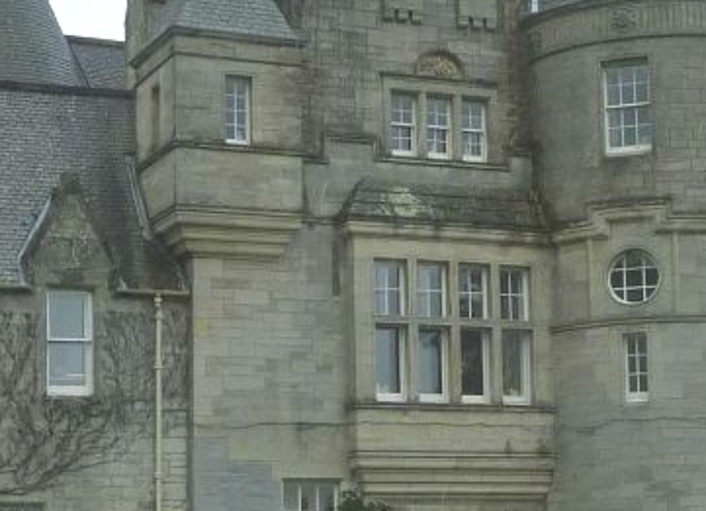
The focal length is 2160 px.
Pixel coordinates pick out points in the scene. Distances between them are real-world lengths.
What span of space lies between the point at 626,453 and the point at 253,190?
7716 mm

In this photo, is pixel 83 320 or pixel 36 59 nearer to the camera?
pixel 83 320

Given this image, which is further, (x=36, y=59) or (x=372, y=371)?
(x=36, y=59)

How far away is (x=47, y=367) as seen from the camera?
112 ft

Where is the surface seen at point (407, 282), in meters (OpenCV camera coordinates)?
(0.93, 0.46, 36.63)

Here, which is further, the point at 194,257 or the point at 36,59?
the point at 36,59

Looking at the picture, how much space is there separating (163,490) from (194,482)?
52 centimetres

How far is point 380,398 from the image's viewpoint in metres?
36.3

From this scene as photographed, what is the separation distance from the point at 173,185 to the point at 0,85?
3889mm

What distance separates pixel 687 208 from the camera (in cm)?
3665

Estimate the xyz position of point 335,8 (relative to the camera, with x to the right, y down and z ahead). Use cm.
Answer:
(-30, -426, 3719)

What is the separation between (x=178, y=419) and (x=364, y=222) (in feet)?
15.2

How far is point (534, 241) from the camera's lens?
37.7 meters

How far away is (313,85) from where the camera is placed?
36.8 m

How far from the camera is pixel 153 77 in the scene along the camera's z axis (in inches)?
1431

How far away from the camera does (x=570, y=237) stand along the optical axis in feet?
123

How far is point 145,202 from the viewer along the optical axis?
3636 cm

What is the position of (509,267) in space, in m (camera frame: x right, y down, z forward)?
(2.73, 0.20, 37.62)

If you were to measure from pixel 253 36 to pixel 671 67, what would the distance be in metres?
7.26

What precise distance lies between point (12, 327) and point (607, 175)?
10.6 metres

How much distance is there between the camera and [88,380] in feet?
113
